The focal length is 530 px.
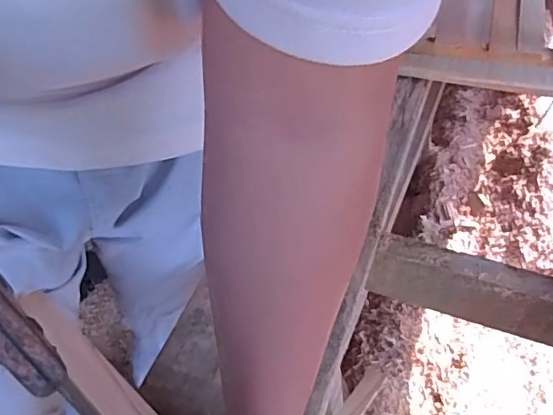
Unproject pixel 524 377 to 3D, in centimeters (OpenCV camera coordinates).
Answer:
(45.8, 31.5, 92.2)

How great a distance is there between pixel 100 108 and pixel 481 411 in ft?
2.644

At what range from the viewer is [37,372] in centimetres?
23.0

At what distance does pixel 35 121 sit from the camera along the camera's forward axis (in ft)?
1.265

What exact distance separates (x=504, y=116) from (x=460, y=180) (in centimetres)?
22.9

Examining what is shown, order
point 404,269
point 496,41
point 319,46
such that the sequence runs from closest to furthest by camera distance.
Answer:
1. point 319,46
2. point 404,269
3. point 496,41

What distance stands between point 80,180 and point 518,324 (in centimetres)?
45.5

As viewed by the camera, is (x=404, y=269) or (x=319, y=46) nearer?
(x=319, y=46)

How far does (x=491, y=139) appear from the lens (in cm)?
129.8

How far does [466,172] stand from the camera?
124.3 centimetres

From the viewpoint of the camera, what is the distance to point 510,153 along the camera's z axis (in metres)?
1.213

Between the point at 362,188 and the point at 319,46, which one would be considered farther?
the point at 362,188

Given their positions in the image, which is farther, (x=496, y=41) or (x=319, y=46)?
(x=496, y=41)

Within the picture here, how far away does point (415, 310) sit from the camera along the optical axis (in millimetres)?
1059

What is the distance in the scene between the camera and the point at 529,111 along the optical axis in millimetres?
1256

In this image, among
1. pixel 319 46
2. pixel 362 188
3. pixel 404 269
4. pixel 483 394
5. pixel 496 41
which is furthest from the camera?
pixel 483 394

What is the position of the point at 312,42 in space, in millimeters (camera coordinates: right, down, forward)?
(15, -64, 213)

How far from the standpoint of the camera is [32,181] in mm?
413

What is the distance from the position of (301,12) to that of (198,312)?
351 millimetres

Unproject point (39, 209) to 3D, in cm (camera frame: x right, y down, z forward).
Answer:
(-18.5, 0.4, 42.4)

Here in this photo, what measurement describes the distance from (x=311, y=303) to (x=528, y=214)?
942 mm

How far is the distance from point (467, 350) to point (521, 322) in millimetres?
459

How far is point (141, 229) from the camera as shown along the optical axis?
51.2cm
